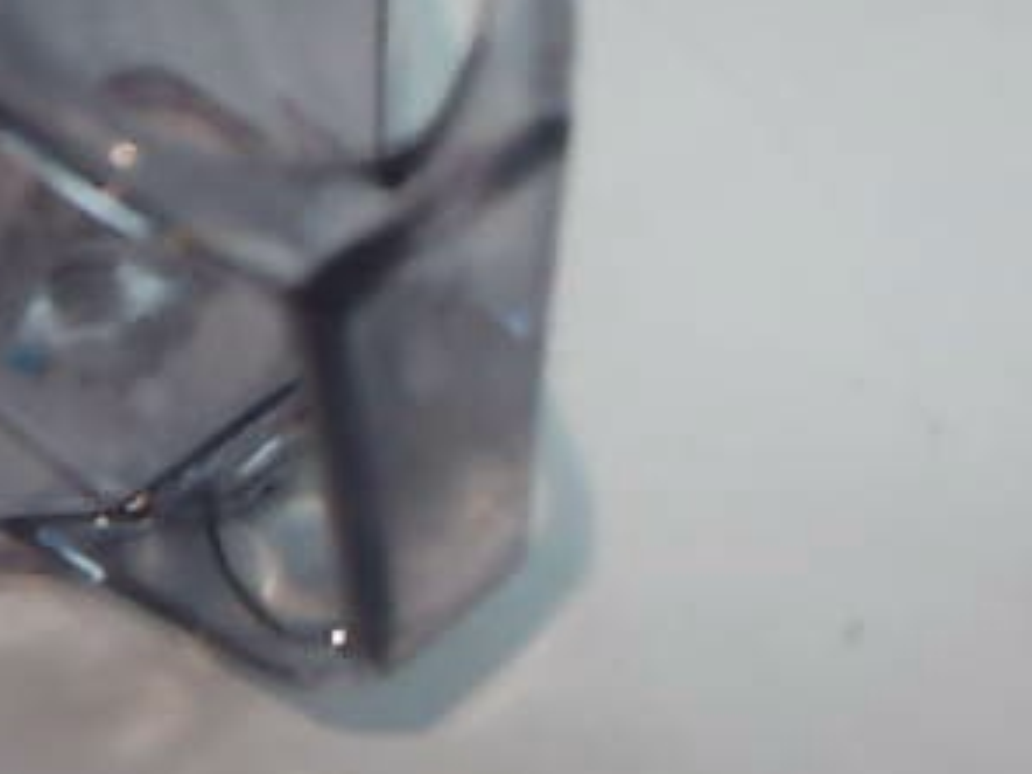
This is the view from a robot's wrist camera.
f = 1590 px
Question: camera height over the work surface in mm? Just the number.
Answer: 148

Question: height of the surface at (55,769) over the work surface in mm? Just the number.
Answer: 0

